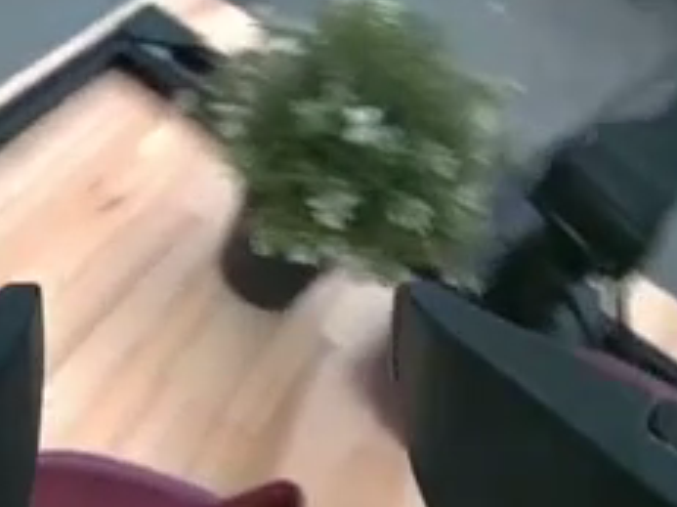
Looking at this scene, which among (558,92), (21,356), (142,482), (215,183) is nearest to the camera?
(21,356)

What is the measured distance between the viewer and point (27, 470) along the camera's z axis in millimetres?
93

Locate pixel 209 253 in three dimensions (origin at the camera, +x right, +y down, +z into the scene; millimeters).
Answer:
(-91, 0, 660)

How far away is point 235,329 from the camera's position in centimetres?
62.7

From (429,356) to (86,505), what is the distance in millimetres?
418

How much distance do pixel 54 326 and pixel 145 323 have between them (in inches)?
2.42

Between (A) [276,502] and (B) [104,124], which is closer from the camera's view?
(A) [276,502]

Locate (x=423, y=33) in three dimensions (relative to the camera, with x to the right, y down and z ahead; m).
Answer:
(0.046, -0.126, 0.553)

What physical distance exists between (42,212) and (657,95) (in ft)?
1.38

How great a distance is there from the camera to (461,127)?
536 millimetres

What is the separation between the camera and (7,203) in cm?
59.4

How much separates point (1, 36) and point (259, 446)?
176.7cm

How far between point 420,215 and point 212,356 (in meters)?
0.17

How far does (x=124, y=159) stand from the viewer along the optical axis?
2.229 ft

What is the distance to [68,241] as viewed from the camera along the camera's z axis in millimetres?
601

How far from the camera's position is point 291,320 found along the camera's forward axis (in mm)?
657

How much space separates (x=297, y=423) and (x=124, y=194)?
0.20 m

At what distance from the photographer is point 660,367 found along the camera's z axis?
0.81 meters

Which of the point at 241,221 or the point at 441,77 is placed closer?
the point at 441,77

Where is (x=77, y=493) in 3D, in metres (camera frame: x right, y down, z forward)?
(-0.132, 0.123, 0.477)

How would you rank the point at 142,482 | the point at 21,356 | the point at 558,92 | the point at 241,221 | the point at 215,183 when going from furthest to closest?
the point at 558,92 > the point at 215,183 > the point at 241,221 > the point at 142,482 > the point at 21,356

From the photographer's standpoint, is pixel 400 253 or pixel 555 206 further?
pixel 555 206

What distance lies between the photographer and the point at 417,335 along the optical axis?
10.3cm
